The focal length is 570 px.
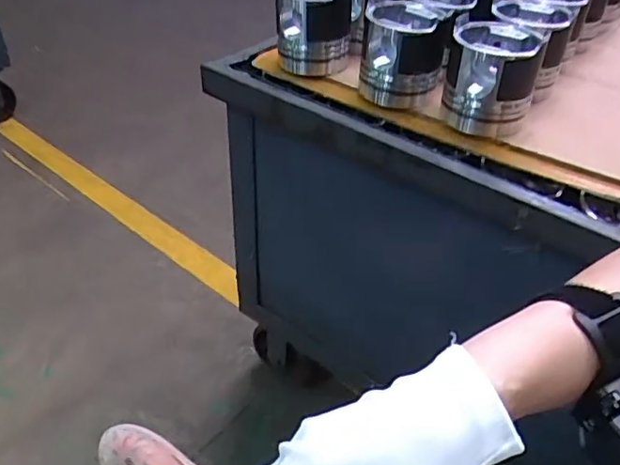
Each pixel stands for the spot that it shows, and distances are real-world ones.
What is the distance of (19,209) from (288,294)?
3.374 ft

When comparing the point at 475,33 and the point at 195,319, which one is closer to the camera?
the point at 475,33

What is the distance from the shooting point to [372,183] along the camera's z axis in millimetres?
693

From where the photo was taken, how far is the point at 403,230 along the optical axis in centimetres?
74.9

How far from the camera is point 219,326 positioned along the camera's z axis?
1.26 meters

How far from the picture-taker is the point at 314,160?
0.71 meters

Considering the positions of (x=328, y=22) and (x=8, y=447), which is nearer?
(x=328, y=22)

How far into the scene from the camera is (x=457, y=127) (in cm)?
66.4

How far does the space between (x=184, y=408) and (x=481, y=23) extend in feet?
2.87

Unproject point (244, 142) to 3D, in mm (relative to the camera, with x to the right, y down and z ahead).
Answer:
(-93, -128, 802)

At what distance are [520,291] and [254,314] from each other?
1.705 ft

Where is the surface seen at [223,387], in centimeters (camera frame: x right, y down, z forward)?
(-17.7, 31.4, 115.2)

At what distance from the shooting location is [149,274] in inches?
53.85

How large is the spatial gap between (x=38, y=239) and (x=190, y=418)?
0.72m

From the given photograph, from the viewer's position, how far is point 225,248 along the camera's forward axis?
188.6cm

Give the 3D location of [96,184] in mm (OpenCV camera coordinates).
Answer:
(-628, -141, 1656)

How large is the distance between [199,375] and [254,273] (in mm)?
324

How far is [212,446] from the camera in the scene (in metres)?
1.07

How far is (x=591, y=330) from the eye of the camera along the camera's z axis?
0.29 metres

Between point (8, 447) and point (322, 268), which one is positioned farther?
point (8, 447)

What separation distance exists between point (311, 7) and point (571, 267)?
424 millimetres

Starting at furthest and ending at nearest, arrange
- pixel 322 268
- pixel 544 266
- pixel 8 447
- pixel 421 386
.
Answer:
pixel 8 447 → pixel 322 268 → pixel 544 266 → pixel 421 386

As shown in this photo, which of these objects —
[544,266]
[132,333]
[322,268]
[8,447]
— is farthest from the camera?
[132,333]
